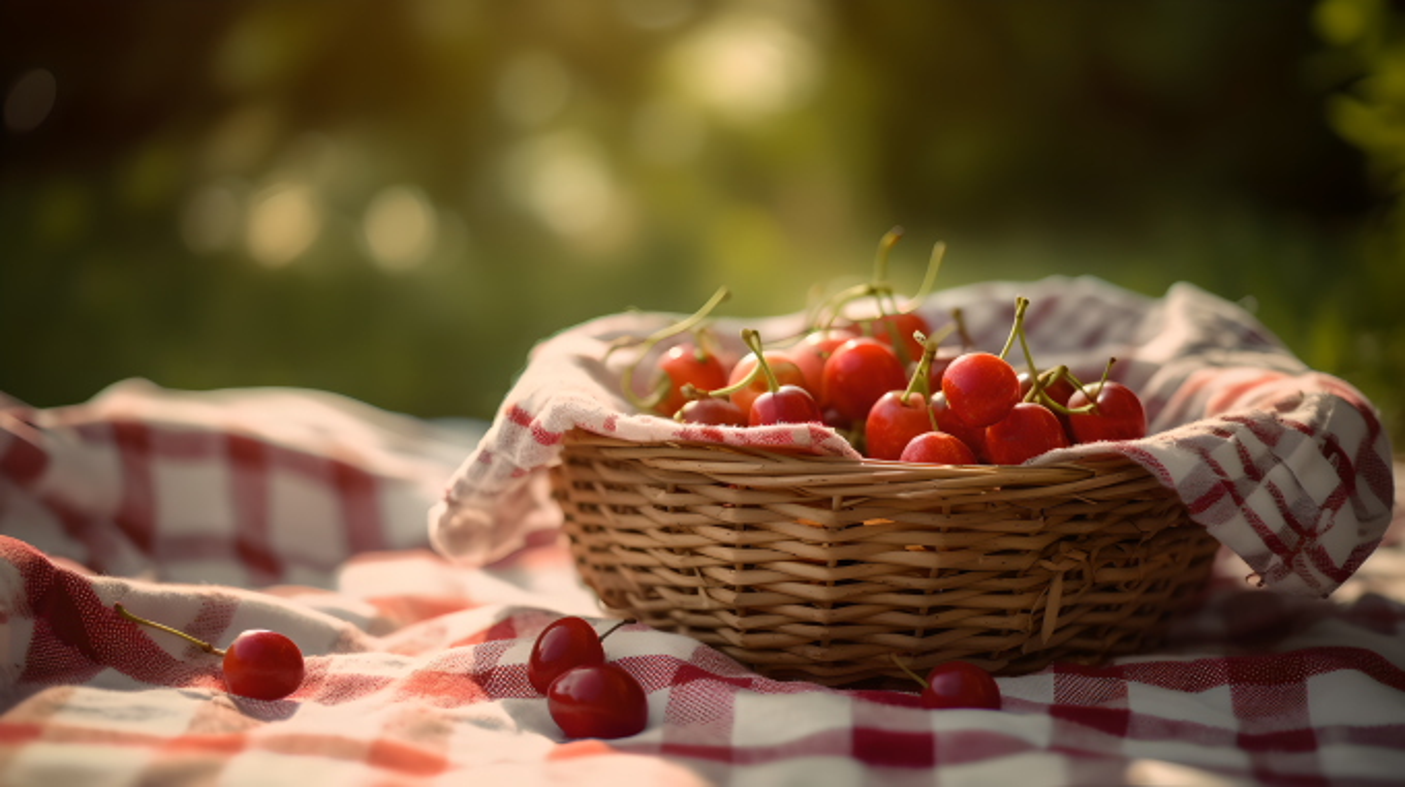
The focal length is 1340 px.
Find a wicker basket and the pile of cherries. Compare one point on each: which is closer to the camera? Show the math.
Wicker basket: pixel (881, 556), depth ≈ 31.9 cm
Pile of cherries: pixel (889, 385), depth ≈ 37.6 cm
Compare the depths: 31.9 < 37.6
Answer: wicker basket
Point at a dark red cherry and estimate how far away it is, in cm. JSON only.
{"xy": [598, 703], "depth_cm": 30.9}
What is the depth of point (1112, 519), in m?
0.327
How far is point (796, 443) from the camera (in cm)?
31.8
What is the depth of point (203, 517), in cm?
46.4
